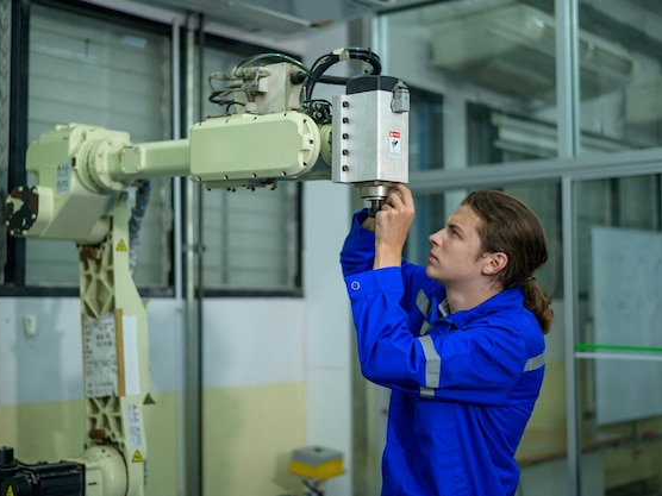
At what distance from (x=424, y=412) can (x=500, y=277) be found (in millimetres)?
389

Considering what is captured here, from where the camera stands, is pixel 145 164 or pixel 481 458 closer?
pixel 481 458

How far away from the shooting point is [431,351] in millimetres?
2055

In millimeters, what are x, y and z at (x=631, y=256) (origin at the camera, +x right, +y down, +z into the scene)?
(1237, 34, 3689)

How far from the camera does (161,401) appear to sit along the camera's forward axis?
389 centimetres

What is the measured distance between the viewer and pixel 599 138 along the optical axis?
375 cm

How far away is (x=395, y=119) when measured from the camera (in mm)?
2083

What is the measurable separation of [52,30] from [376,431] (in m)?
2.31

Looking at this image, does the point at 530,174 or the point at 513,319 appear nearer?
the point at 513,319

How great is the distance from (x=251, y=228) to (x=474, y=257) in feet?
7.66

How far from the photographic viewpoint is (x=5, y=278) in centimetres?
340

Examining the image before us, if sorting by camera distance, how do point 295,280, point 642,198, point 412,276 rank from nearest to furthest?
point 412,276 → point 642,198 → point 295,280

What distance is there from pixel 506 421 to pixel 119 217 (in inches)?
52.4

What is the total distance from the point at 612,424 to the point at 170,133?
226 cm

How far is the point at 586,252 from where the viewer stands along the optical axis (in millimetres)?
3779

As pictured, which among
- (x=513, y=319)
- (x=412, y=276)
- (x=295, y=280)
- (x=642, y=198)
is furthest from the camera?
(x=295, y=280)

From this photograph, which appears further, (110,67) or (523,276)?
(110,67)

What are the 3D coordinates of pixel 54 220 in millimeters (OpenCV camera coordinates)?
(-825, -82, 2680)

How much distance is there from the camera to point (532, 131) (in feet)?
13.1

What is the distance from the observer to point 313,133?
2166mm

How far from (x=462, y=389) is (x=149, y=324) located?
2.05 meters

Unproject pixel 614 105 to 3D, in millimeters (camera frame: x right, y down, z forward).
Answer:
(1184, -596, 3740)

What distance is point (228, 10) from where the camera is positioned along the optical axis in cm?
386
